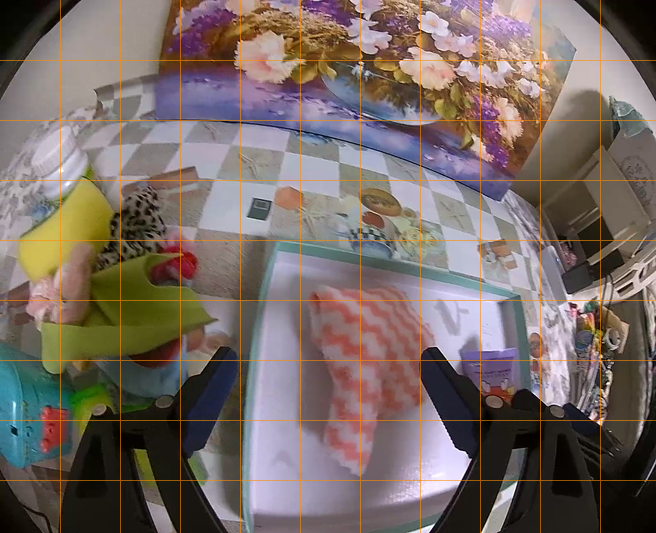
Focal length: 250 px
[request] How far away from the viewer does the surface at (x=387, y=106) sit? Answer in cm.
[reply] 26.5
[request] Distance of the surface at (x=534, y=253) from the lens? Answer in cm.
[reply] 35.5
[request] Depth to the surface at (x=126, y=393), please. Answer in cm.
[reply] 12.8
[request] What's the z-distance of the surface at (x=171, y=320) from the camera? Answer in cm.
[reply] 12.6
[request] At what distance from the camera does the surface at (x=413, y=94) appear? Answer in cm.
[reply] 24.7
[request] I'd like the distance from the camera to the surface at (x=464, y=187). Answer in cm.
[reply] 34.6
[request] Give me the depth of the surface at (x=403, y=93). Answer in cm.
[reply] 24.9
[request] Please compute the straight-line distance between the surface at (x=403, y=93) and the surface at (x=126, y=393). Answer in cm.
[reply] 42.8
